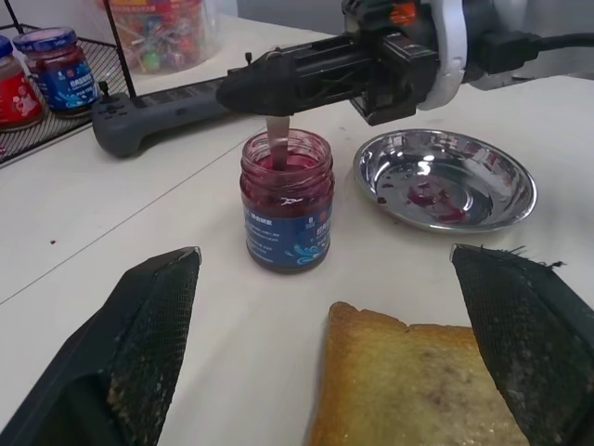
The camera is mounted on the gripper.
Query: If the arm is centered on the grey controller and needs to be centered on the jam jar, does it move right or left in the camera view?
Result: right
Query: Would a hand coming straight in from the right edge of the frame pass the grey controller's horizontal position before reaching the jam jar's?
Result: no
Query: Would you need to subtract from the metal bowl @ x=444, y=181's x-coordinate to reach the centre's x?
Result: yes
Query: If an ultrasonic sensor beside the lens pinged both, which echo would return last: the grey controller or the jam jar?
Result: the grey controller
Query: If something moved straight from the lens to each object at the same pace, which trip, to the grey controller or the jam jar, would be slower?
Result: the grey controller
